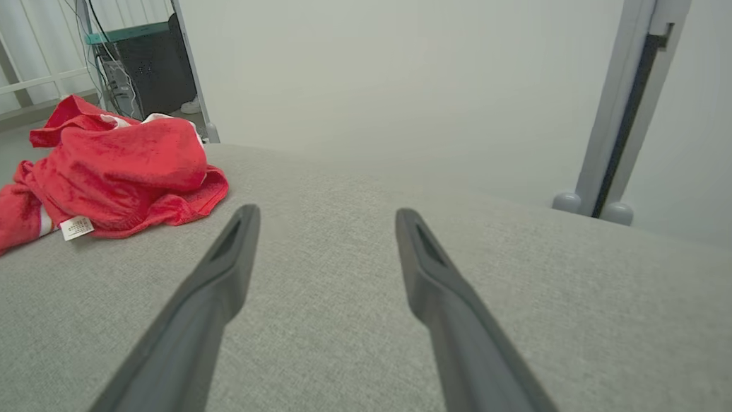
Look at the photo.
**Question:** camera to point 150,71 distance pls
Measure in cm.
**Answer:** 169.7cm

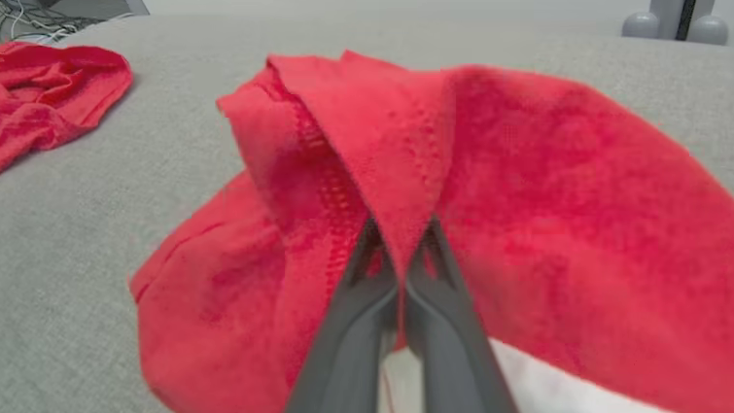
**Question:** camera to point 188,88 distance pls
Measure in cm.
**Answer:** 36.1cm

